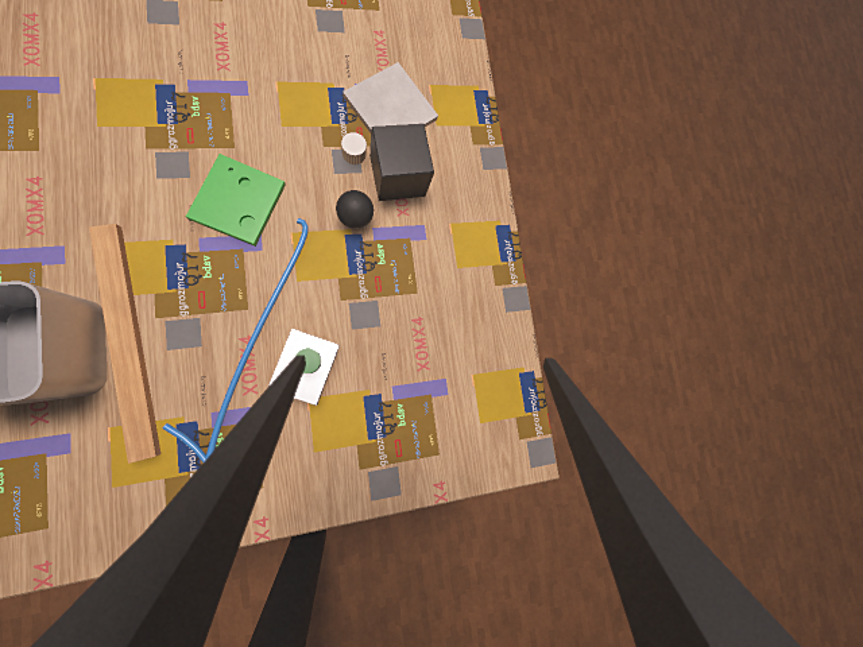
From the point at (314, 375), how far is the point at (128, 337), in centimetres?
17.4 centimetres.
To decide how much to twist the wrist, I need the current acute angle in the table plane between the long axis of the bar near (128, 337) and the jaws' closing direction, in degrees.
76 degrees.
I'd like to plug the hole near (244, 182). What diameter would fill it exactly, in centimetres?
1.1 centimetres.
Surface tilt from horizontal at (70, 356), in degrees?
90 degrees.
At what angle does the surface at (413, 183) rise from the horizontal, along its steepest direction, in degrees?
90 degrees.
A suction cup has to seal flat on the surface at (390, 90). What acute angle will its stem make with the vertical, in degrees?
0 degrees.
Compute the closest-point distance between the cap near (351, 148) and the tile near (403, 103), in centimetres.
1.8 centimetres.
